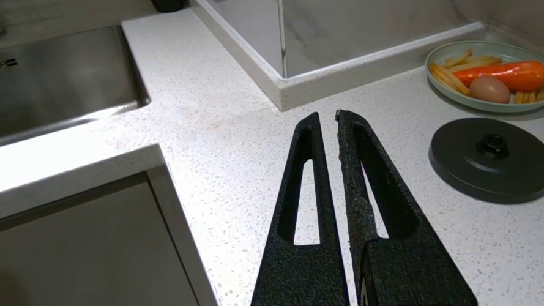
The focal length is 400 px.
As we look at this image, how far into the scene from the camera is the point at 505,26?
655mm

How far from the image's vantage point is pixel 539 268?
35.4cm

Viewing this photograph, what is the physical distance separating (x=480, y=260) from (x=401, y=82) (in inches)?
12.99

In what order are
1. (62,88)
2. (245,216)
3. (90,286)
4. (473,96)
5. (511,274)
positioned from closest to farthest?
(511,274)
(245,216)
(473,96)
(90,286)
(62,88)

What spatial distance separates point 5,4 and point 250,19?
623 millimetres

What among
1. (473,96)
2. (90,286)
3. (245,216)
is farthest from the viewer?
(90,286)

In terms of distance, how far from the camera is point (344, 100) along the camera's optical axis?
0.591 m

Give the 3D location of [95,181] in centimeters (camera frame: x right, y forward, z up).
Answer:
(-23.5, 55.0, -3.7)

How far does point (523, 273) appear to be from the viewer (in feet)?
1.151

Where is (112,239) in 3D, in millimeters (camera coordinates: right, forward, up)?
(-247, 644, -135)

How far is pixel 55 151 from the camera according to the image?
555mm

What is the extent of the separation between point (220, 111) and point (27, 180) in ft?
0.852

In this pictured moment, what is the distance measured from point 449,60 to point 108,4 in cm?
78.0

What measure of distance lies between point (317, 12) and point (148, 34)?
17.40 inches

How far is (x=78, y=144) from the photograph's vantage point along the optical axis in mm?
563

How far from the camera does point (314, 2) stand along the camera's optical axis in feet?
1.703

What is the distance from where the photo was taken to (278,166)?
19.49 inches

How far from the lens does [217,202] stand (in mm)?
459

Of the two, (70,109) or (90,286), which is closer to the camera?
(90,286)

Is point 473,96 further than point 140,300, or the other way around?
point 140,300

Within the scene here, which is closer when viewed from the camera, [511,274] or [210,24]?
[511,274]

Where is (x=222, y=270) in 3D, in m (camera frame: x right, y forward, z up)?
(-0.047, 0.389, -0.112)

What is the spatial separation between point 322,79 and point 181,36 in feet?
1.205
